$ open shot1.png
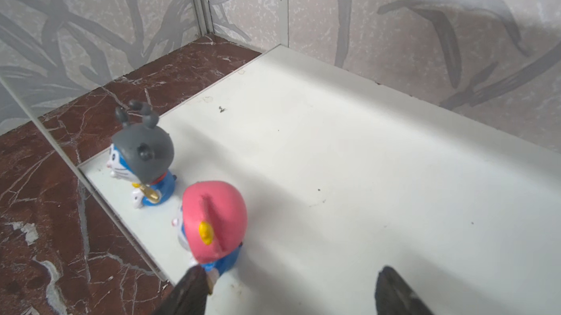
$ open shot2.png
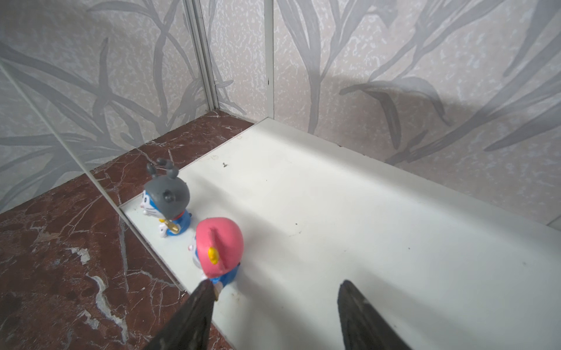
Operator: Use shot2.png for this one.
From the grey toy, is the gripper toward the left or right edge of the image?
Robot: Right.
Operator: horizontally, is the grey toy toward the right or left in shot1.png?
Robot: Left.
